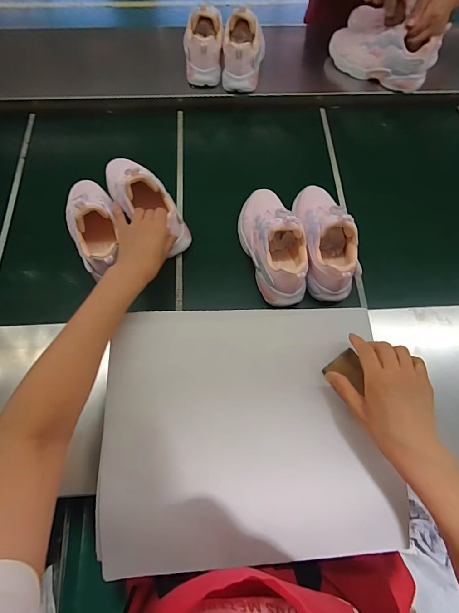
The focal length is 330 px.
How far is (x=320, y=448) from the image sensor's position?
15.52 inches

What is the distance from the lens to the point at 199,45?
62.9cm

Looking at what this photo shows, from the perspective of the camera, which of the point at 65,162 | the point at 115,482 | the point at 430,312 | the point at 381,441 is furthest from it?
the point at 65,162

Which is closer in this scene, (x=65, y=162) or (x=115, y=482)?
(x=115, y=482)

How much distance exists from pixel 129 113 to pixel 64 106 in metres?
0.133

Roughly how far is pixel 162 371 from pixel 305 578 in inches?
11.93

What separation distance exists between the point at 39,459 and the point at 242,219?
459mm

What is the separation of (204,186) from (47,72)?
1.905 meters

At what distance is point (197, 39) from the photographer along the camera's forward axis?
2.062 ft

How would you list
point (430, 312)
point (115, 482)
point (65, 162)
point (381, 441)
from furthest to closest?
point (65, 162)
point (430, 312)
point (115, 482)
point (381, 441)

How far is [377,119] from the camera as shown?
82.9 centimetres

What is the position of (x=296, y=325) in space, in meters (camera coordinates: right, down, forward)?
(0.089, 0.025, 0.436)

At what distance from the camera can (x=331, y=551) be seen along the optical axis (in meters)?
0.357

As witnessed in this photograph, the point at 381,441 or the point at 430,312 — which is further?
the point at 430,312

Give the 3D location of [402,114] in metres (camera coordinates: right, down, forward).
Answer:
(0.422, -0.470, 0.800)

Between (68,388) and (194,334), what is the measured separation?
0.528 feet

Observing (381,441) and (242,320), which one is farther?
(242,320)

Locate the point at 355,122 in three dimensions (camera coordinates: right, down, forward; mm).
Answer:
(329, -478, 853)

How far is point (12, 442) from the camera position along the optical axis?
0.291 meters

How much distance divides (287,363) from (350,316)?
0.115 metres

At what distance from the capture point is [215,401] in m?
0.422

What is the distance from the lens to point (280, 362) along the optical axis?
42.8 centimetres

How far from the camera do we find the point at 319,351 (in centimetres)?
43.2
